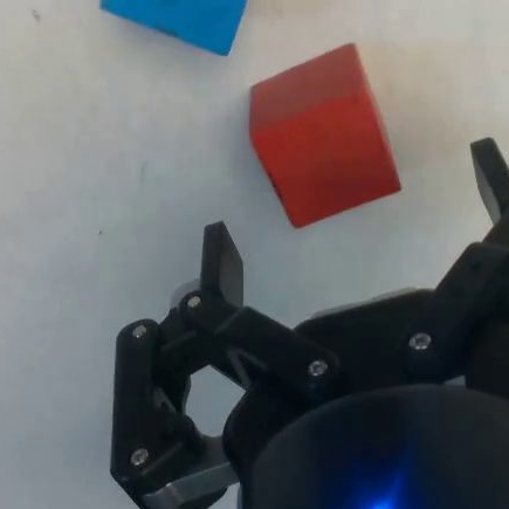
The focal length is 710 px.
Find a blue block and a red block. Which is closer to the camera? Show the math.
Blue block: at (206, 23), depth ≈ 25.5 cm
Red block: at (321, 143), depth ≈ 28.2 cm
Depths: 25.5 < 28.2
Answer: blue block
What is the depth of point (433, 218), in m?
0.360
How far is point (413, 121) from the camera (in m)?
0.328
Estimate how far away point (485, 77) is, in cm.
31.5
